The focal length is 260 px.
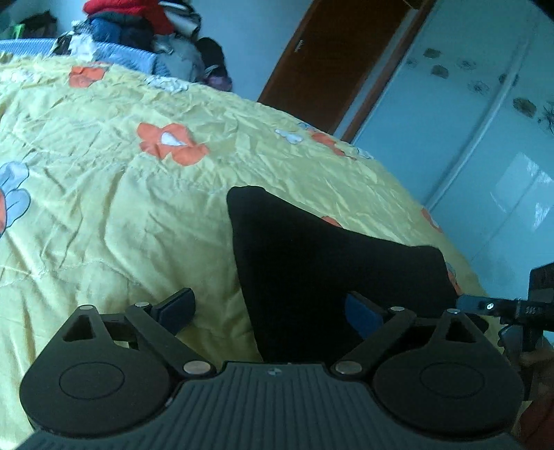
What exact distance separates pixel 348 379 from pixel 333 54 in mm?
2587

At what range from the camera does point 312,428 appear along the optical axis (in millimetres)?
40

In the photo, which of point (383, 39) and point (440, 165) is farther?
point (383, 39)

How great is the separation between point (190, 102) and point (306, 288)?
40.3 cm

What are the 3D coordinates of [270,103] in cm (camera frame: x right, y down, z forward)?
(-3.4, -119.9, 218.5)

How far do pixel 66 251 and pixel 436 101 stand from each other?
133.7 centimetres

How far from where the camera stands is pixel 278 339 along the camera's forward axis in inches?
5.55

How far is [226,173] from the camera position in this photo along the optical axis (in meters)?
0.27

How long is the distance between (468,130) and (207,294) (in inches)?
43.16

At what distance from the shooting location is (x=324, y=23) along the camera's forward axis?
5.629 ft

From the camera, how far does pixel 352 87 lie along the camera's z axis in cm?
218.6

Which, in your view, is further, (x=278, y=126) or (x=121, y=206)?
(x=278, y=126)

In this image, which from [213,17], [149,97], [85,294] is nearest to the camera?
[85,294]

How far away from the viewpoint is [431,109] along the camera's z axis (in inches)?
36.74

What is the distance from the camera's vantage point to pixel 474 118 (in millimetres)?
720

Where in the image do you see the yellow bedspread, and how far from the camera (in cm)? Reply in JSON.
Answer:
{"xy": [121, 208], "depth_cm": 17.1}

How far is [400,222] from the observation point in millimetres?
424

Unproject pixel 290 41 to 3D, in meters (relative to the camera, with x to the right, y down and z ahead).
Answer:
(0.144, -1.707, 1.837)
